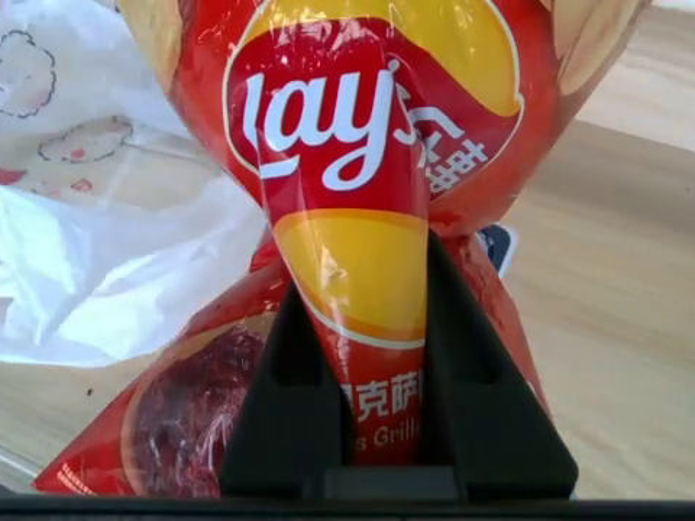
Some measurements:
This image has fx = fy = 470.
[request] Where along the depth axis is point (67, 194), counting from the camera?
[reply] 0.389 m
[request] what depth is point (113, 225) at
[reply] 0.263 m
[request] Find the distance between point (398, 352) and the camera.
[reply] 0.074 m
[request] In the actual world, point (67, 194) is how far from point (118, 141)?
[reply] 0.081 m
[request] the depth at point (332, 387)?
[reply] 0.074 m
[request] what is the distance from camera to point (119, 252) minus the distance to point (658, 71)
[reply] -0.219 m
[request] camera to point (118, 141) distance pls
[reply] 0.442 m
